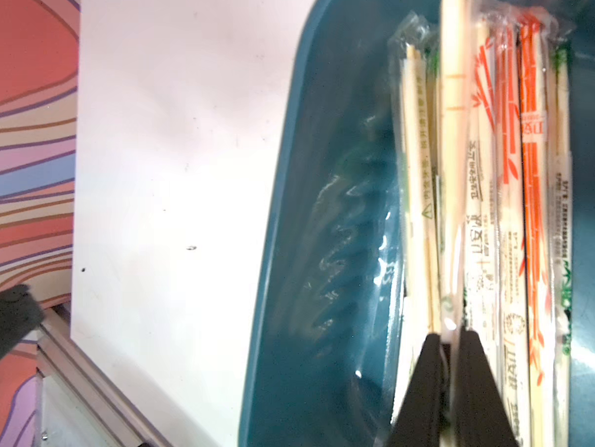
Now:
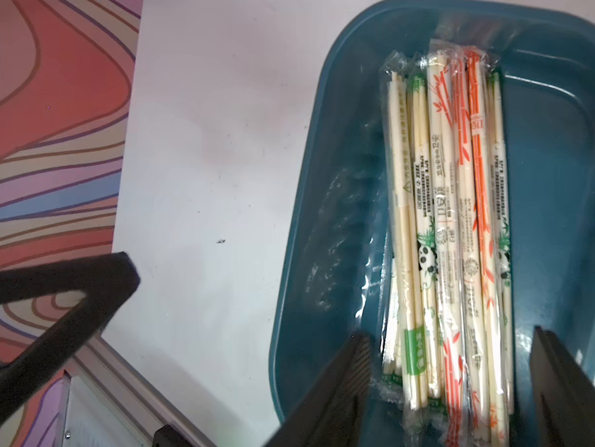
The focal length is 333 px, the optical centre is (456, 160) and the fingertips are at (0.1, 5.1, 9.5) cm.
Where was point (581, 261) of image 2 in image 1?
out of view
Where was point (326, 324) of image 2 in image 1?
[317, 377]
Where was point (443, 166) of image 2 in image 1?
[480, 186]
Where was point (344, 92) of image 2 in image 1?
[336, 70]
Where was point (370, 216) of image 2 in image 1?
[375, 239]
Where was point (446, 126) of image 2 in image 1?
[486, 128]
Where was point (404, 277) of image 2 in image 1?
[420, 329]
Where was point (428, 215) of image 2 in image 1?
[457, 251]
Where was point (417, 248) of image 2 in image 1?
[438, 294]
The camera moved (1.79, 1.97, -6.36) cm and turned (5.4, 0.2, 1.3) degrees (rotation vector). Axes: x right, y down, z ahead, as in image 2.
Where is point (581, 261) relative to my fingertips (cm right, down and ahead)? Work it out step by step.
In image 1: out of view, so can't triangulate
Depth ≈ 18.4 cm
Right of the camera ≈ 7.0 cm
Down from the camera ≈ 5.2 cm
From the fingertips = (right, down, depth) - fingertips = (7.0, 5.2, 18.4) - (0.1, 5.1, 9.5) = (6.9, 0.1, 8.9) cm
Between the fingers? no
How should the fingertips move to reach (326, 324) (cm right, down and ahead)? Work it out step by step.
In image 1: (317, 377)
Lens distortion: small
With the camera's turn undone = (317, 377) rotated by (-5.4, -0.2, -1.3) degrees = (311, 429)
Disparity in y = 429 - 324 = 105 px
Pixels from centre = 429 - 160 = 269 px
Depth = (focal length × move down - pixels from centre × move ahead) / disparity = (333 × 1.97 - 269 × (-6.36)) / 105 = (656.01 - (-1710.84)) / 105 = 2366.85 / 105 = 22.5 cm
Right of the camera ≈ -8.8 cm
Down from the camera ≈ 10.4 cm
From the fingertips = (right, down, depth) - fingertips = (-8.8, 10.4, 22.5) - (0.1, 5.1, 9.5) = (-8.9, 5.3, 13.0) cm
Between the fingers? no
